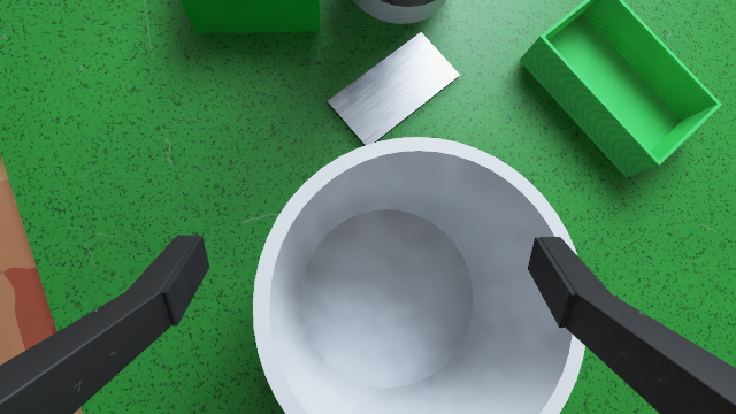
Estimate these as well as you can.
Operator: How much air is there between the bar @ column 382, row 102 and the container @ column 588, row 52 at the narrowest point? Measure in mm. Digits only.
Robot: 39
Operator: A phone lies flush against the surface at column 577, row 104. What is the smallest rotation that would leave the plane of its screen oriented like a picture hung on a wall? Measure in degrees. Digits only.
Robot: 0
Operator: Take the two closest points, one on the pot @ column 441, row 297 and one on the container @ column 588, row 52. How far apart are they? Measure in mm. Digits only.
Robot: 96
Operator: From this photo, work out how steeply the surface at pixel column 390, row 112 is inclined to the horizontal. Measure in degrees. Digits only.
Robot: 0
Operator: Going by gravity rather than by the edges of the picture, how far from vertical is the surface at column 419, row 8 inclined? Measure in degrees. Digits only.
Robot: 1
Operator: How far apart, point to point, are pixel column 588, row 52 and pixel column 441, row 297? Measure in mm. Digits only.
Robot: 171
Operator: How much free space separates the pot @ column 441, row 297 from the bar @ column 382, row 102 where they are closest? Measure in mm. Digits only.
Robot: 29
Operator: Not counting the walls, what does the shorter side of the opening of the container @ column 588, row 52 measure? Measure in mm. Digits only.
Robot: 51
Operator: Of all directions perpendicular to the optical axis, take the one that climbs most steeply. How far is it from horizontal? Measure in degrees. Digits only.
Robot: 13
